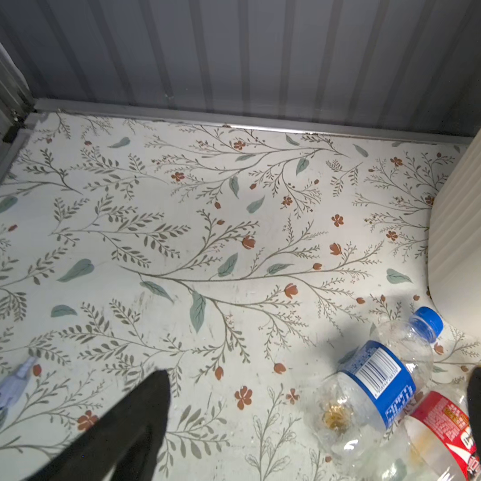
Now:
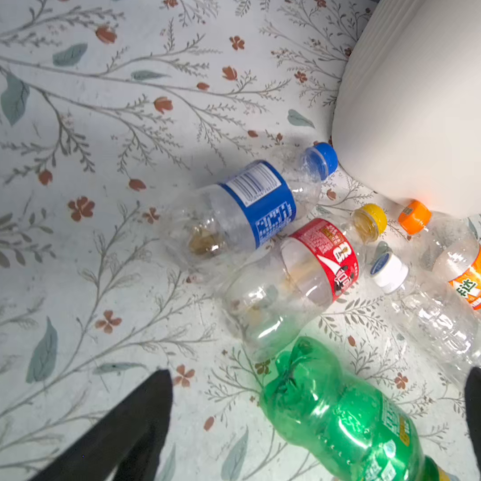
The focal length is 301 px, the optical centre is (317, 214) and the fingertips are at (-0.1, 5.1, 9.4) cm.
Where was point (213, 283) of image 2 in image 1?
[348, 462]
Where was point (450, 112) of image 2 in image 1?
out of view
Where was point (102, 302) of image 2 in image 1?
out of view
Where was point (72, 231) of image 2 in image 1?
[238, 419]
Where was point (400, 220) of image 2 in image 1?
out of view
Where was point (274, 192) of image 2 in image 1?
[396, 379]
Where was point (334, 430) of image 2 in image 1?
out of view
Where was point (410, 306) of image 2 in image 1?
out of view
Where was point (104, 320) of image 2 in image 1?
out of view
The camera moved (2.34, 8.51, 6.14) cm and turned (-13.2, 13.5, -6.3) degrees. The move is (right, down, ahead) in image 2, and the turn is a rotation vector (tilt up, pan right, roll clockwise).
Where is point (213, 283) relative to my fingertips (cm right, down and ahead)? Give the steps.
Match in image 1: (348, 462)
Lens distortion: small, but non-square pixels can throw off triangulation
Estimated depth: about 22.7 cm
Right of the camera: about -7.9 cm
Down from the camera: about 4.8 cm
From the fingertips = (right, down, depth) - fingertips = (-7.9, 4.8, 22.7) - (-0.1, 5.1, 9.4) = (-7.8, -0.3, 13.3) cm
Would the fingertips close on that exact spot? no
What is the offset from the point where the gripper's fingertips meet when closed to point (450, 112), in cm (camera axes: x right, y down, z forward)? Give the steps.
Match in image 1: out of view, so can't triangulate
Estimated depth: about 20.5 cm
Right of the camera: about 9.1 cm
Down from the camera: about -6.5 cm
From the fingertips = (right, down, depth) - fingertips = (9.1, -6.5, 20.5) - (-0.1, 5.1, 9.4) = (9.2, -11.6, 11.1) cm
Would the fingertips close on that exact spot? no
